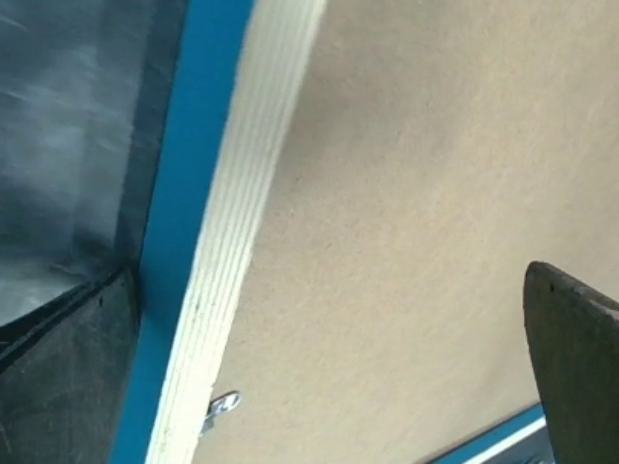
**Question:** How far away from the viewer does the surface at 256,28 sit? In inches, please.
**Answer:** 4.5 inches

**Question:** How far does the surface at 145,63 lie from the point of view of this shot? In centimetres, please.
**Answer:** 12.3 centimetres

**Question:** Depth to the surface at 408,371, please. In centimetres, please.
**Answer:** 25.7 centimetres

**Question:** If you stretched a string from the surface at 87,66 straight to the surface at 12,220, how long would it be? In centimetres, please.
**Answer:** 3.4 centimetres

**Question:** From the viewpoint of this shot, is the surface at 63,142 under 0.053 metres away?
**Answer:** no

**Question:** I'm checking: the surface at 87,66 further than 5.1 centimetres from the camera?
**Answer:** yes

